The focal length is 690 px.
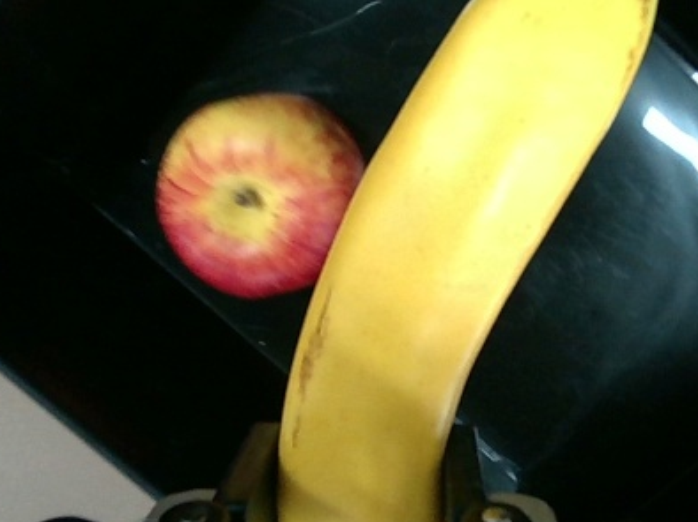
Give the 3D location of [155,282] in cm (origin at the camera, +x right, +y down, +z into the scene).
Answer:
(-8.5, 0.9, 31.2)

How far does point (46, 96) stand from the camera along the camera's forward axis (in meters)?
0.254

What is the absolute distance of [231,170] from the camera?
231mm

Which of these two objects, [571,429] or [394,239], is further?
[571,429]

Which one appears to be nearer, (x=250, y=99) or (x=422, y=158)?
(x=422, y=158)

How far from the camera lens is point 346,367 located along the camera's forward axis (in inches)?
5.37

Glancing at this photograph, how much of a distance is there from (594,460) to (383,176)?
231 mm

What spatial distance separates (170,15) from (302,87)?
0.060m

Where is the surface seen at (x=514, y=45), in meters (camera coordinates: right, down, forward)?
(0.030, -0.039, 0.120)

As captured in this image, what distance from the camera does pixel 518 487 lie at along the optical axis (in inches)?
12.51

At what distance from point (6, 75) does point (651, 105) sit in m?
0.231

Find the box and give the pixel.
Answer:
(7, 239)

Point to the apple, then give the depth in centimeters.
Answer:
[254, 193], 23.3 centimeters

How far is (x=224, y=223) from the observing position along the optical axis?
23.8cm

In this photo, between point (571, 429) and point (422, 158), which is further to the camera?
point (571, 429)

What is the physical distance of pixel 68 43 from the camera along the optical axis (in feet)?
0.775

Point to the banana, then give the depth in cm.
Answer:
[454,257], 12.7 cm

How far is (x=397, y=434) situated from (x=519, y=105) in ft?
0.223

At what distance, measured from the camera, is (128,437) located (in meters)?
0.242

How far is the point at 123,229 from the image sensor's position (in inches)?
12.59
